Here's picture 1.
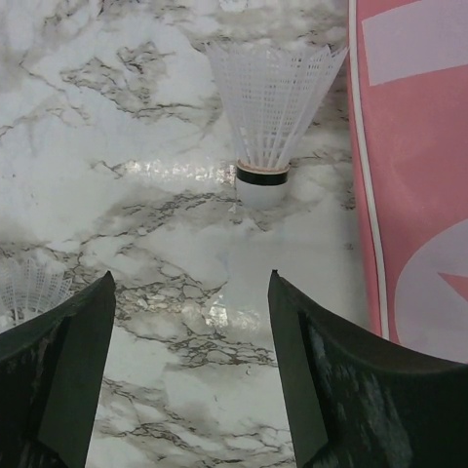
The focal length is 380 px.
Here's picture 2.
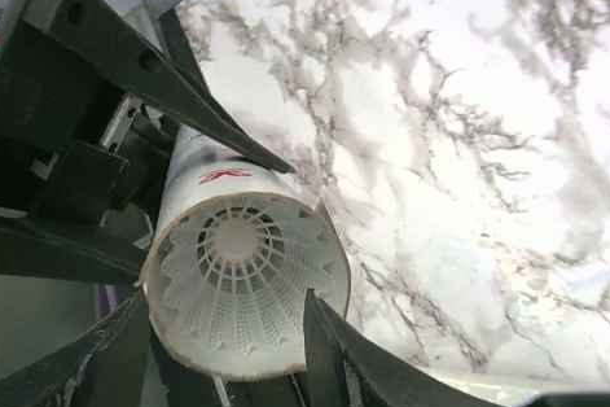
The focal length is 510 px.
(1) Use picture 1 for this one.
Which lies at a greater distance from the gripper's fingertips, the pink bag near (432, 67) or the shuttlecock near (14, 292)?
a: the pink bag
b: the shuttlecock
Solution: b
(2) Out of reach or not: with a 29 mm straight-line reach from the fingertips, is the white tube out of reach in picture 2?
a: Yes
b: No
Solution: a
